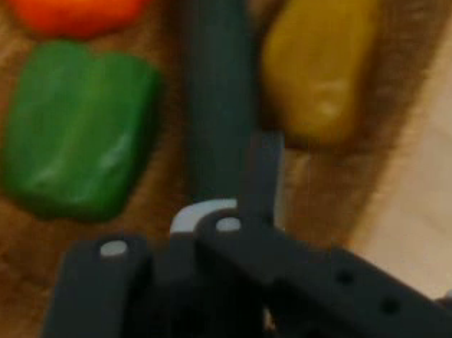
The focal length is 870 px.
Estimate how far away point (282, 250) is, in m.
0.125
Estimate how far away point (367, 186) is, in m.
0.402
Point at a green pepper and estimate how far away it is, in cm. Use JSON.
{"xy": [82, 117], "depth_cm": 39.3}
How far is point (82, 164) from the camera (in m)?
0.389
